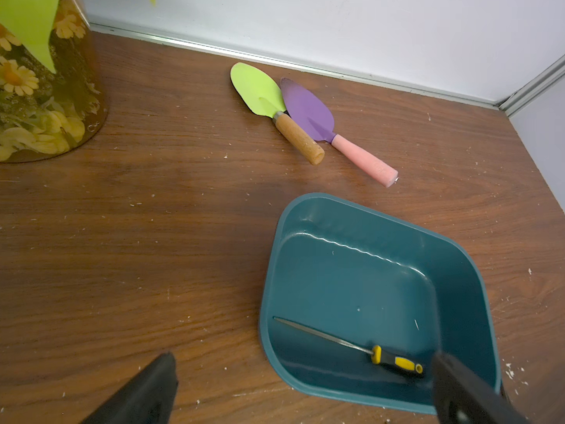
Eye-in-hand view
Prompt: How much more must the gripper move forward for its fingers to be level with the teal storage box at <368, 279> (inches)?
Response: 7.3 inches

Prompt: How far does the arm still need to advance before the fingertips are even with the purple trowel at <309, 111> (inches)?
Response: 14.0 inches

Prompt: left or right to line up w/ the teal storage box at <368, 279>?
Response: Right

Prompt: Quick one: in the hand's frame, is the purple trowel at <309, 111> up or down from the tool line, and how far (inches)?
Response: Up 1.3 inches

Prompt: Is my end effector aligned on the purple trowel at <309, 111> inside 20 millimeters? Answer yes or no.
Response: No

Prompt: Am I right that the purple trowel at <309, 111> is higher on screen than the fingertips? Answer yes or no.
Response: Yes

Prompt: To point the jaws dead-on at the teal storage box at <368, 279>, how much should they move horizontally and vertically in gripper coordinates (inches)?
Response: Right 3.3 inches; down 4.9 inches

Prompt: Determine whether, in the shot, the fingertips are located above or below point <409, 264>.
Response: Below

